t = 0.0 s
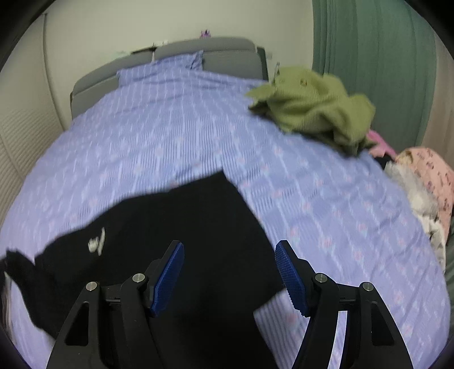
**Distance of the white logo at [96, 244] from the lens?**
0.234 m

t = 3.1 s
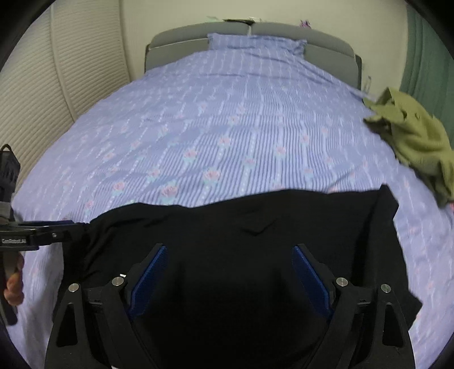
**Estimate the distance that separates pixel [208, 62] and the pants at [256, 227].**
0.979 m

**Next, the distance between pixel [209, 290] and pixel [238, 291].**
0.028 m

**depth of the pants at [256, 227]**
0.199 m

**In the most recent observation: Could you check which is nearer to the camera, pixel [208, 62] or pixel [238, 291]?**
pixel [238, 291]

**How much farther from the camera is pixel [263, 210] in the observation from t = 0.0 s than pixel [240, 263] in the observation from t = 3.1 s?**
0.136 m

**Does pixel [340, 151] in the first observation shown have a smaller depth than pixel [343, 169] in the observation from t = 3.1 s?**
no

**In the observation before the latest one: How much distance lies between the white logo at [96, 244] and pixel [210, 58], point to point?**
1.429 m

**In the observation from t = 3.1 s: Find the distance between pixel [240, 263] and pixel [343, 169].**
0.266 m

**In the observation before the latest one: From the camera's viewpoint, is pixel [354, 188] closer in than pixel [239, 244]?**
no

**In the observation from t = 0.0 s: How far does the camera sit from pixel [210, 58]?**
1.060 m

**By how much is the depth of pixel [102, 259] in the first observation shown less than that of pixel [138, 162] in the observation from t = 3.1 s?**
0.084 m

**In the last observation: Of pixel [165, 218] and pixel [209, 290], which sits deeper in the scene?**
pixel [165, 218]

